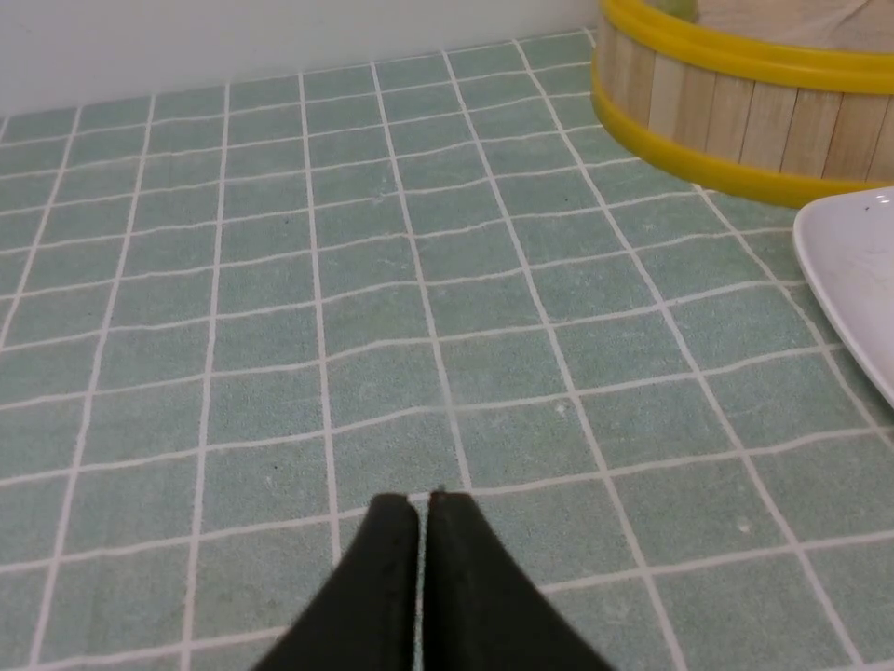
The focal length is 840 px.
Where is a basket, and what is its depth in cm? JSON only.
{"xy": [785, 124], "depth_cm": 36.7}
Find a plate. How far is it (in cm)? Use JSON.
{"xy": [888, 240], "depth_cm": 34.8}
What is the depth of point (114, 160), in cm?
47.5
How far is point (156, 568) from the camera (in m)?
0.27
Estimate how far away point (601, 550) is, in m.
0.26
